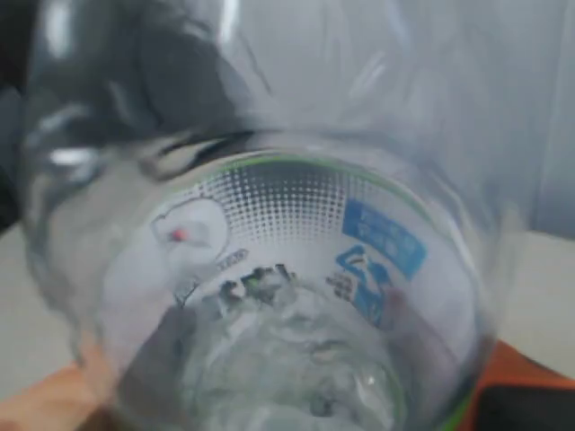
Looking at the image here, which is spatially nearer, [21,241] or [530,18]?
[530,18]

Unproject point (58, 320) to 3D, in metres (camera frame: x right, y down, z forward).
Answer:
(-0.328, 0.177, 0.644)

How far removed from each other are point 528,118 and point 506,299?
0.760 ft

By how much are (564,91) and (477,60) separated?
105 mm

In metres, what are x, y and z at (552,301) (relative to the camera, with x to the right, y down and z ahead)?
(0.316, 0.124, 0.532)

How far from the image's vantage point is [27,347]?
616 mm

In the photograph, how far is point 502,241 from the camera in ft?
2.018

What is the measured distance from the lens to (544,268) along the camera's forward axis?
1.869 ft

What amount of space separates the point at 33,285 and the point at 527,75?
0.774m

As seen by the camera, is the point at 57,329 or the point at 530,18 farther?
the point at 57,329

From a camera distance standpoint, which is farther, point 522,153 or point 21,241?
point 21,241

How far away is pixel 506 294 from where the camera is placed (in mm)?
550

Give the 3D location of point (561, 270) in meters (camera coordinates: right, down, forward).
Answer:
(0.345, 0.092, 0.562)

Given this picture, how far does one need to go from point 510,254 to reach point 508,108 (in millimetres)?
193

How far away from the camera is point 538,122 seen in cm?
56.9

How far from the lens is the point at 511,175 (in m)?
0.630

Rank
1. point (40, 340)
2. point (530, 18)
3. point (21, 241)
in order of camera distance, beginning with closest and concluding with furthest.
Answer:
point (530, 18)
point (40, 340)
point (21, 241)

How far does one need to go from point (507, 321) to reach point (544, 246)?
140 mm

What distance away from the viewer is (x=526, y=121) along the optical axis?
1.893 feet

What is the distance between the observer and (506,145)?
0.612 m

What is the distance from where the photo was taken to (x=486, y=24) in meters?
0.531

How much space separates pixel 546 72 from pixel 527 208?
21.0cm

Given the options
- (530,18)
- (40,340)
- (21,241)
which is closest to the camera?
(530,18)
